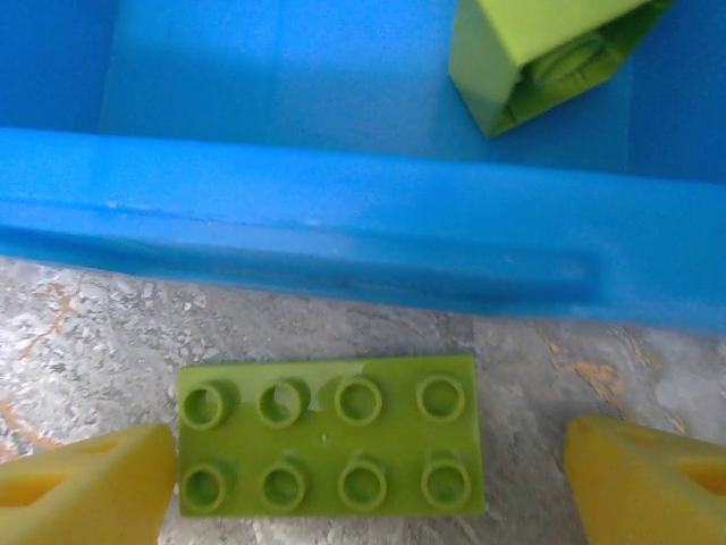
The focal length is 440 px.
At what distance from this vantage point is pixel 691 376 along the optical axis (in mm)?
95

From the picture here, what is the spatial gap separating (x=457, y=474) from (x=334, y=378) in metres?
0.031

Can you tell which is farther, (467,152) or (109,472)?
(467,152)

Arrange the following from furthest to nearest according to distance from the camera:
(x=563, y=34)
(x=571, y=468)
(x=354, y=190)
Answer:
(x=571, y=468) → (x=563, y=34) → (x=354, y=190)

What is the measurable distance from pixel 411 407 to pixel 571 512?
0.140ft

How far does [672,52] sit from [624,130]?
0.017 metres

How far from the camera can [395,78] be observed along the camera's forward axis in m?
0.105

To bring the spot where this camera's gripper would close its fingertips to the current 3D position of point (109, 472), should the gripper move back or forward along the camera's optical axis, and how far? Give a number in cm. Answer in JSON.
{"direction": "back", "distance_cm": 2.3}

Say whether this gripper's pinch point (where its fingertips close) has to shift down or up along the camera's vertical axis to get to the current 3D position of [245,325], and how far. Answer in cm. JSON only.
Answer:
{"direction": "up", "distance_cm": 2.3}

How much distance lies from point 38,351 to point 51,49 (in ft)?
0.232

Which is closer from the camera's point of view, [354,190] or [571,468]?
[354,190]

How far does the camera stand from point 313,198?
0.159 ft

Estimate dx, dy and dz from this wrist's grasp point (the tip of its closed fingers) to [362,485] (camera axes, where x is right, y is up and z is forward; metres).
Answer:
(-0.001, -0.007, -0.006)

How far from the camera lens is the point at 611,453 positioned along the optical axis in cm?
7.5

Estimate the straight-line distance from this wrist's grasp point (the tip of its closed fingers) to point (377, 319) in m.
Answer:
0.026

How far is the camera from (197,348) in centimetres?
10.5

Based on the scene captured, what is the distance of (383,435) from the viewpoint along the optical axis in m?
0.090

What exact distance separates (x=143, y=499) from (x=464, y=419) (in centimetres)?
6.2

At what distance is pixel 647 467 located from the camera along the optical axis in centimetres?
6.7

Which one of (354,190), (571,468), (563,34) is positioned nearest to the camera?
(354,190)

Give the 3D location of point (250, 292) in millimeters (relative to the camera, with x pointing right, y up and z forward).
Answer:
(-27, -5, 106)

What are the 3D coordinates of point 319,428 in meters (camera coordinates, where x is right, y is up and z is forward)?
(-0.009, -0.032, 0.091)

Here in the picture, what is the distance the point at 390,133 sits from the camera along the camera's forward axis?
10.4cm

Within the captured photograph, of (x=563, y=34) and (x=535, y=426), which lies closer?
(x=563, y=34)

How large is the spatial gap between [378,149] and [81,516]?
3.46 inches

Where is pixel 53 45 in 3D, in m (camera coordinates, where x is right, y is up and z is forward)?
(-0.068, 0.050, 0.097)

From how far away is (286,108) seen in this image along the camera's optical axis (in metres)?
0.107
